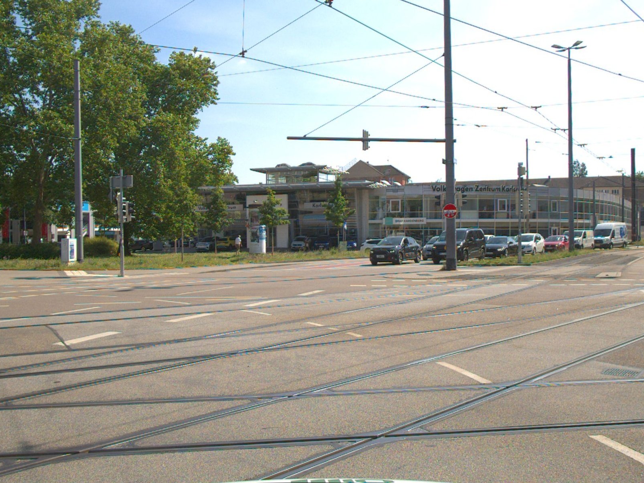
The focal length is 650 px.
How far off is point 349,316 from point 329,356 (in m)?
4.30

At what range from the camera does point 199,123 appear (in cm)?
6253

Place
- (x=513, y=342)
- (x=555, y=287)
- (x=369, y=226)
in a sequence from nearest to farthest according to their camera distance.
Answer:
(x=513, y=342), (x=555, y=287), (x=369, y=226)

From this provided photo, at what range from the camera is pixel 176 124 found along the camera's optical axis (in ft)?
165

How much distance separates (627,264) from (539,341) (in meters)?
24.3

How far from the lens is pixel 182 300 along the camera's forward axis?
16179 millimetres

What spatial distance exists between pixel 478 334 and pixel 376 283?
10.7 meters

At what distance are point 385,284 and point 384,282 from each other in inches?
23.4

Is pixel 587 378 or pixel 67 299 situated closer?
pixel 587 378

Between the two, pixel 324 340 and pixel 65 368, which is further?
pixel 324 340

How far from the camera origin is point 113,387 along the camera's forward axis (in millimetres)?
6894

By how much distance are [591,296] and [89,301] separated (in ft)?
41.1

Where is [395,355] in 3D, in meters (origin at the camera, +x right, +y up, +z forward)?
(0.97, -1.42, 8.53)

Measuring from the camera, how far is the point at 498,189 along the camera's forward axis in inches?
3084

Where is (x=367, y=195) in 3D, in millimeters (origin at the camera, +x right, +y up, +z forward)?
(5458, 5337, 78522)

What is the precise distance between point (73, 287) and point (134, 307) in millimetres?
8056

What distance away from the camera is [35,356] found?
29.3 ft

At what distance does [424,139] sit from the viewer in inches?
1119

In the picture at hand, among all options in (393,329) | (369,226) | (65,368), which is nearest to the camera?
(65,368)

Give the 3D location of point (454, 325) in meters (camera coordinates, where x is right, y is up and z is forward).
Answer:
(2.31, -1.39, 11.42)

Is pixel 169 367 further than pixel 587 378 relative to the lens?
Yes

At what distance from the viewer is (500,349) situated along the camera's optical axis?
8.95 meters

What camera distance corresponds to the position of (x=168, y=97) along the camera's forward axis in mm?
56338
